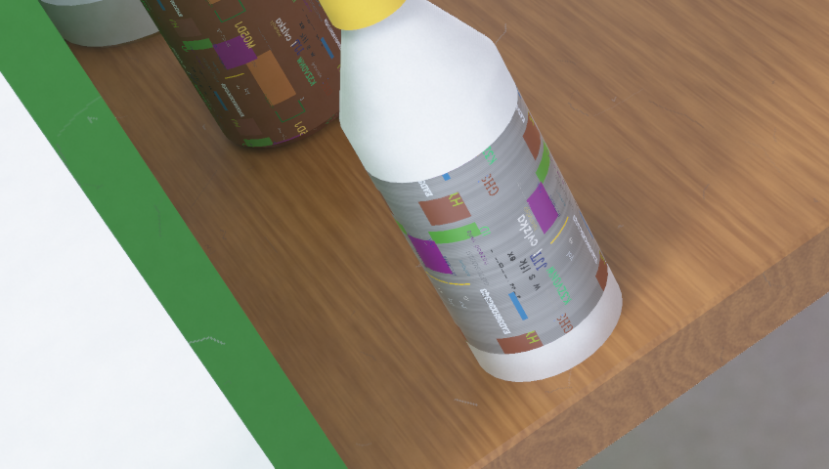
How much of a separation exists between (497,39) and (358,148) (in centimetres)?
24.0

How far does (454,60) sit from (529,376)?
13.2 centimetres

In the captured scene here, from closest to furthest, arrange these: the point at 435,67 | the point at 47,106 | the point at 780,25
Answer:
the point at 47,106 < the point at 435,67 < the point at 780,25

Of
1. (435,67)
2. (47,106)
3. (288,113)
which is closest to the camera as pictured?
(47,106)

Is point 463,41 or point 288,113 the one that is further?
point 288,113

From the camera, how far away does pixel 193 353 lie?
193.6cm

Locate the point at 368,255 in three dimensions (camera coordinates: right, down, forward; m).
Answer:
(-0.019, 0.009, 0.889)

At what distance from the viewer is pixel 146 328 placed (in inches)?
78.48

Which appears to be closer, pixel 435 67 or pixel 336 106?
pixel 435 67

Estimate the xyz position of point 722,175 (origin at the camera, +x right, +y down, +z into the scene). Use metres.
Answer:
(0.117, -0.022, 0.831)

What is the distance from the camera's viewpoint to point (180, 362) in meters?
1.934

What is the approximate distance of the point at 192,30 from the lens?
0.932 metres

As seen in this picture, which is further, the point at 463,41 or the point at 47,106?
the point at 463,41

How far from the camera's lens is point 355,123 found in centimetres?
73.3

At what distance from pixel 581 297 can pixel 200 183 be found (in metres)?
0.260

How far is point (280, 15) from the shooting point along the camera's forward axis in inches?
36.73

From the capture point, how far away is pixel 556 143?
891mm

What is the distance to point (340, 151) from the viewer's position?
95.3 cm

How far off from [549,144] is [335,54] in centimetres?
11.9

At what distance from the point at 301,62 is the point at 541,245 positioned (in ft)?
0.735

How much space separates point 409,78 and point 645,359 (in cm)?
14.2

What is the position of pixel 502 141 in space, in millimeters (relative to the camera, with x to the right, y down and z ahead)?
(30, -31, 735)

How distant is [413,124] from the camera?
72.1cm
